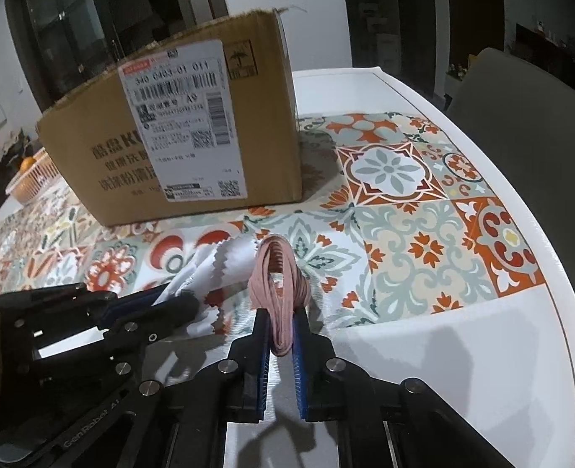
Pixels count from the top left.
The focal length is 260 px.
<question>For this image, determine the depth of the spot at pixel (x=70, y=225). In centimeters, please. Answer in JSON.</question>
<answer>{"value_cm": 27.3}</answer>
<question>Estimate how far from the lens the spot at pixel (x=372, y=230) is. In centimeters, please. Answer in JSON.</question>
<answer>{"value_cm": 18.6}</answer>
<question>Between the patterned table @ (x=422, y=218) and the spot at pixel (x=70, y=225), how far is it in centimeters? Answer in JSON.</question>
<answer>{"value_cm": 42.6}</answer>
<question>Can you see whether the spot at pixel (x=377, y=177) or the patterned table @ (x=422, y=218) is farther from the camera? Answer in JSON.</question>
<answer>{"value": "spot at pixel (x=377, y=177)"}</answer>
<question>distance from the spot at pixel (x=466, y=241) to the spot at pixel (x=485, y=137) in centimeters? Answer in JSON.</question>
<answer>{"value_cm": 25.0}</answer>
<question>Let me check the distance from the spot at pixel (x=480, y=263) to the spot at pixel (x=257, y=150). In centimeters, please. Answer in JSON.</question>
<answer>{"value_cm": 18.3}</answer>
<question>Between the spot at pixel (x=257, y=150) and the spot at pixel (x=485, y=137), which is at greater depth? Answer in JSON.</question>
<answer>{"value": "spot at pixel (x=485, y=137)"}</answer>
